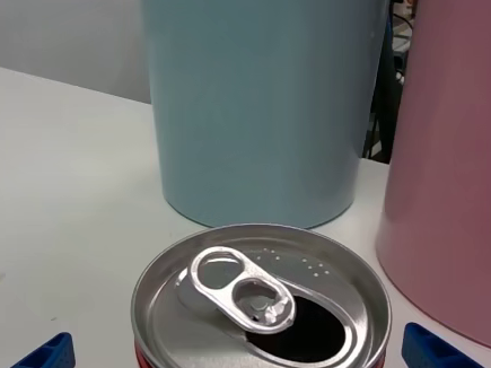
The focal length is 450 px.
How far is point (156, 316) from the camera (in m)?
0.09
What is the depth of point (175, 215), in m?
0.31
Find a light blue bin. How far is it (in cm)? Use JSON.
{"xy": [265, 12], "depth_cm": 21.5}
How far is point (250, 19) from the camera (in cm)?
21.8
